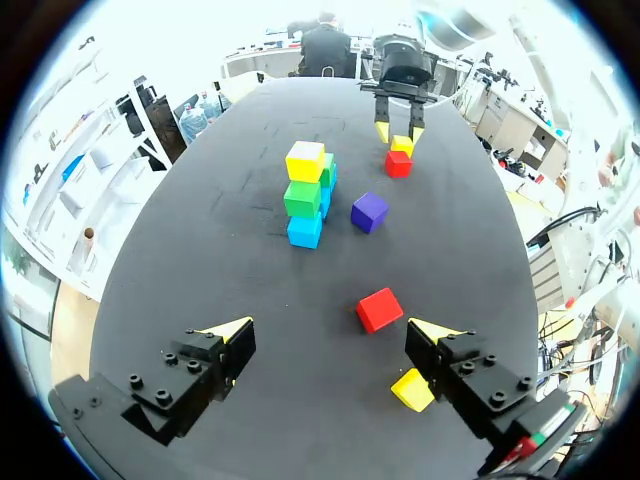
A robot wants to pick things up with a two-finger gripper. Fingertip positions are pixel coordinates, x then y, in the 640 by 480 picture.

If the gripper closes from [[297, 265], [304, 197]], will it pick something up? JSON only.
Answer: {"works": false, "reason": "finger_hits_object"}

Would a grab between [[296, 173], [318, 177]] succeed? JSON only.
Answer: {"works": false, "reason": "too_narrow"}

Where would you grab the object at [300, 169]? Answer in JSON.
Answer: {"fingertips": [[279, 180], [332, 183]]}

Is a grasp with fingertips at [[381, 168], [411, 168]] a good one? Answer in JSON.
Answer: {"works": true}

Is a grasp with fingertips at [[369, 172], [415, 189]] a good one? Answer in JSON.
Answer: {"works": false, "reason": "slips"}

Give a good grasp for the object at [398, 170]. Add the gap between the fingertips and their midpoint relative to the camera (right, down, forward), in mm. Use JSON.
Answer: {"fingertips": [[373, 164], [417, 179]], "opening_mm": 71, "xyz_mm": [100, -110, 294]}

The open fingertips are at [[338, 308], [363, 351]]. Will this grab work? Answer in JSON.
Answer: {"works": false, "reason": "slips"}

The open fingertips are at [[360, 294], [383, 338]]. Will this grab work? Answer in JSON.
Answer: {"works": true}

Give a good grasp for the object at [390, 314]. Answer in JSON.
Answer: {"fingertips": [[352, 326], [398, 300]]}

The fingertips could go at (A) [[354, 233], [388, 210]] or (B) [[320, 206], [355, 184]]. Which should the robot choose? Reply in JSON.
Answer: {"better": "A", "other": "misses"}

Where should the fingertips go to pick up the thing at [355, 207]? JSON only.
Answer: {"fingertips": [[348, 234], [389, 206]]}

